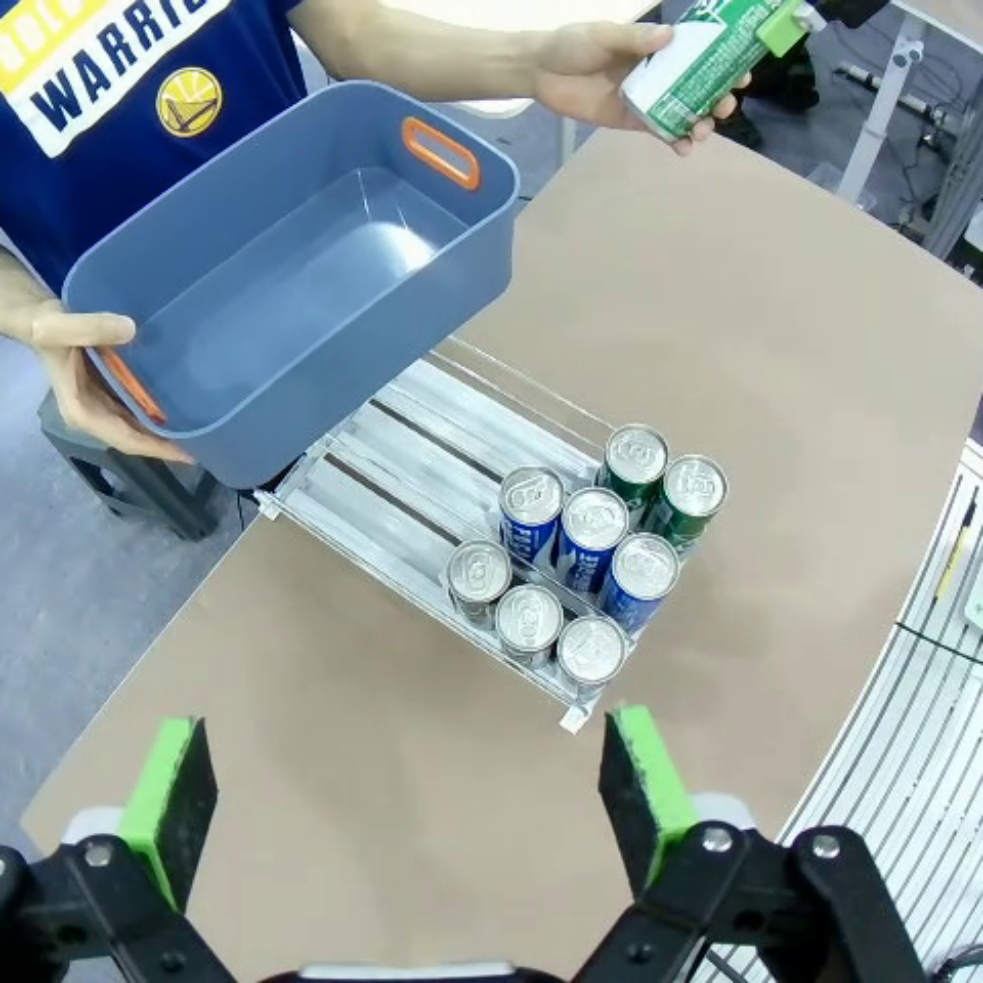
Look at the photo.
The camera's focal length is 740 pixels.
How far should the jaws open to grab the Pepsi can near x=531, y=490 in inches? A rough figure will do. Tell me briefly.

2 inches wide.

